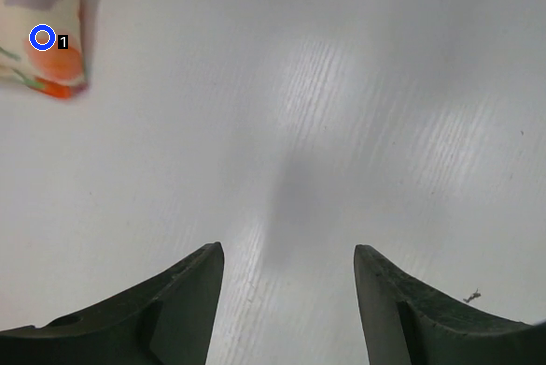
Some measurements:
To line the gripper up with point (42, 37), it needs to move 0.169 metres to the left.
